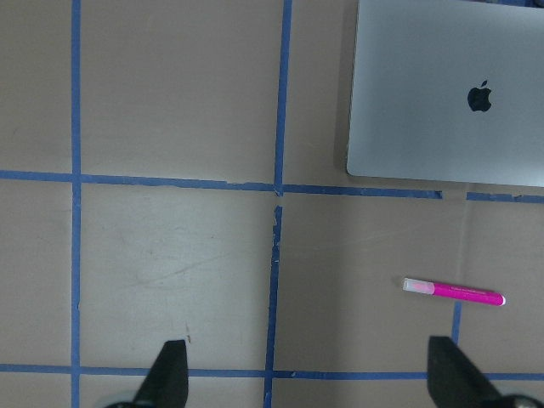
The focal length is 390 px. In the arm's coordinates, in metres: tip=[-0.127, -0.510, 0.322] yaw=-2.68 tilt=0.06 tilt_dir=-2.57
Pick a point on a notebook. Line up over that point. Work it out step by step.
Notebook: pixel (450, 93)
Where the gripper would land: (269, 226)
Offset right in the image ≈ 0.217 m
Offset up in the image ≈ 0.159 m
Image right, in the arm's axes = (cos(yaw), sin(yaw)) = (cos(-2.68), sin(-2.68)) = (-0.895, -0.445)
Image up, in the arm's axes = (-sin(yaw), cos(yaw)) = (0.445, -0.895)
Move = offset right × image right + offset up × image up = 0.217 × (-0.895, -0.445) + 0.159 × (0.445, -0.895) = (-0.123, -0.239) m
New position = tip + move = (-0.127, -0.510) + (-0.123, -0.239) = (-0.250, -0.749) m
Length of the move = √((-0.123)² + (-0.239)²) = 0.269 m
Lined up before the move (within 0.02 m)? 0.269 ≥ 0.02, so no
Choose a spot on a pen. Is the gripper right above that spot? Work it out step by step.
Pen: pixel (454, 291)
Where the gripper would land: (269, 226)
Offset right in the image ≈ 0.233 m
Offset up in the image ≈ -0.087 m
Image right, in the arm's axes = (cos(yaw), sin(yaw)) = (cos(-2.68), sin(-2.68)) = (-0.895, -0.445)
Image up, in the arm's axes = (-sin(yaw), cos(yaw)) = (0.445, -0.895)
Move = offset right × image right + offset up × image up = 0.233 × (-0.895, -0.445) + (-0.087) × (0.445, -0.895) = (-0.247, -0.026) m
New position = tip + move = (-0.127, -0.510) + (-0.247, -0.026) = (-0.374, -0.536) m
Length of the move = √((-0.247)² + (-0.026)²) = 0.248 m
Lined up (within 0.02 m)? 0.248 ≥ 0.02, so no
